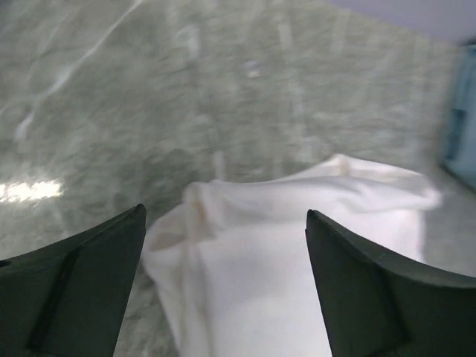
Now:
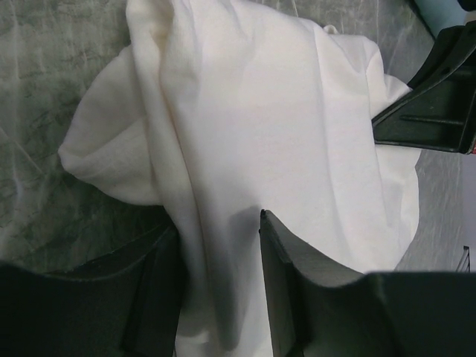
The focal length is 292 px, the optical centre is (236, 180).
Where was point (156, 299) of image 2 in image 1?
on the gripper
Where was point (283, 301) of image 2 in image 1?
on the gripper
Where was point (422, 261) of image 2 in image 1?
out of view
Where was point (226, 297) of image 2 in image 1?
out of view
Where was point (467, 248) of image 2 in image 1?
out of view
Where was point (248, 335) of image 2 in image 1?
out of view
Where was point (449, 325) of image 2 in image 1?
on the gripper
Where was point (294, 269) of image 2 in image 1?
on the gripper
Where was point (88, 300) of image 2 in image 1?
on the gripper
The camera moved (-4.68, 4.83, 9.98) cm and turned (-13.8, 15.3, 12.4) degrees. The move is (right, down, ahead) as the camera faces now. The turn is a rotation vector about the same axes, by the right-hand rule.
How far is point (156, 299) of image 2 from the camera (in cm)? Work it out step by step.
Same point in image 1: it moves with the camera, so can't triangulate
Estimated depth ~ 8.8 cm
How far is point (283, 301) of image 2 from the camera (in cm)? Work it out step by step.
Same point in image 1: it moves with the camera, so can't triangulate
Estimated depth ~ 7.4 cm
